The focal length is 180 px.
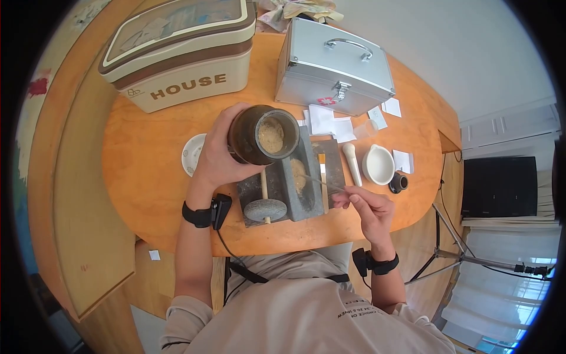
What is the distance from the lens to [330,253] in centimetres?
53.3

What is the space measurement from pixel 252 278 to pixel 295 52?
19.51 inches

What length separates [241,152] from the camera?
0.771 feet

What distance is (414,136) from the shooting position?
51.5 cm

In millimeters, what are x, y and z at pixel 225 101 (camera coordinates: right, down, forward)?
(-151, -184, 377)

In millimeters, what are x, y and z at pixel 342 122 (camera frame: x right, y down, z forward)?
(135, -147, 433)

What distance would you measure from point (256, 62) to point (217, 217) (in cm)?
38.6

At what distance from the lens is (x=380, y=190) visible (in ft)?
1.466

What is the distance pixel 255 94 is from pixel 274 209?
0.275 m

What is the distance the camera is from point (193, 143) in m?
0.339

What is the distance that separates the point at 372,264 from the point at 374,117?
1.291ft

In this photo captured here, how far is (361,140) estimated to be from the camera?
17.99 inches

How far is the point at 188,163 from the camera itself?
1.113 ft

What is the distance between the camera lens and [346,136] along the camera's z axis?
429 millimetres

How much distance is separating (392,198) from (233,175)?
0.430 metres

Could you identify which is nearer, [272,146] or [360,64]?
[272,146]

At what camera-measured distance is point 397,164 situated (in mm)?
469

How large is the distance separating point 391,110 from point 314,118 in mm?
297

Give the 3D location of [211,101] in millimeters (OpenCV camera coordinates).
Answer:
(-186, -187, 370)
